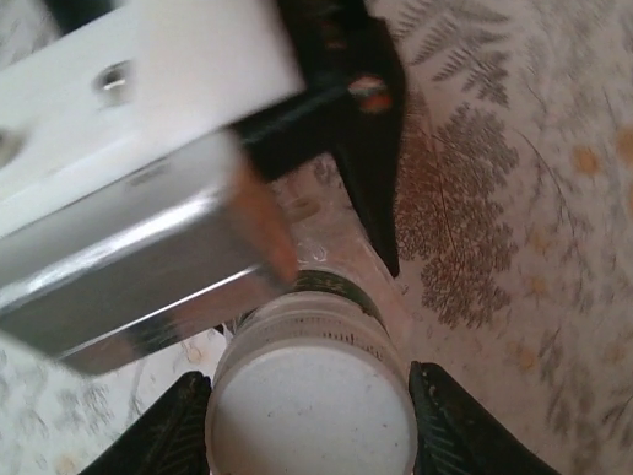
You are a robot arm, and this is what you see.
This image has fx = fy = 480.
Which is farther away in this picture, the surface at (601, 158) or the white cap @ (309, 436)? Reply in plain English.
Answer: The surface at (601, 158) sits farther back.
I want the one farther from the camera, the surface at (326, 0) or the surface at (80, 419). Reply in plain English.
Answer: Probably the surface at (80, 419).
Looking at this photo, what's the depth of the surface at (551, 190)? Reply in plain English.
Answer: Close to 31.9 centimeters.
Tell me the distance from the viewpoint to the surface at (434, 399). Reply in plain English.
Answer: Looks like 7.6 centimeters.
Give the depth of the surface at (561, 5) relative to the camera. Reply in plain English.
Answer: Approximately 33.5 centimeters.
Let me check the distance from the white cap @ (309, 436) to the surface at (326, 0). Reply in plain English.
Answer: ~9.3 centimeters
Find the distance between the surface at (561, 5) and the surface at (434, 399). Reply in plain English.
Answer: Approximately 35.4 centimeters.
